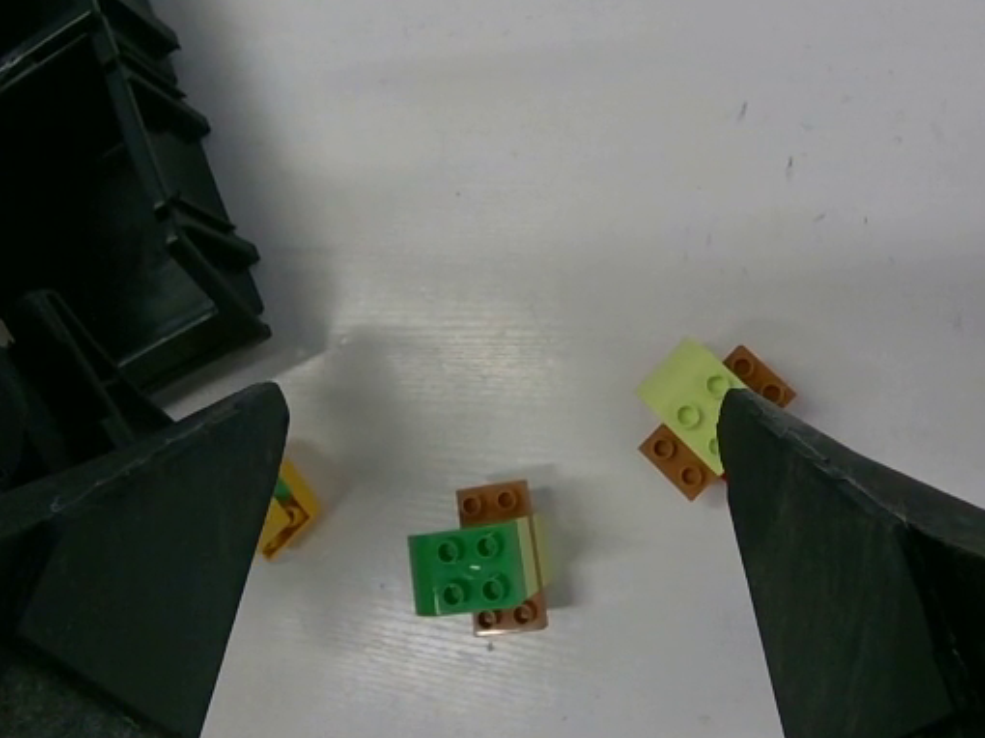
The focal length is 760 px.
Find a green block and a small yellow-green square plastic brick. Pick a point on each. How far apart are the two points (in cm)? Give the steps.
Green block: at (474, 567), depth ≈ 29.8 cm
Small yellow-green square plastic brick: at (688, 387), depth ≈ 29.4 cm
Gap across the image ≈ 11.0 cm
Depth gap = 29.8 - 29.4 = 0.4 cm
Distance = sqrt(gap across the image^2 + depth gap^2) = sqrt(11.0^2 + 0.4^2) = 11.0 cm
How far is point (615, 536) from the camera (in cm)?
34.9
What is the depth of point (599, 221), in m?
0.380
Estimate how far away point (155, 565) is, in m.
0.100
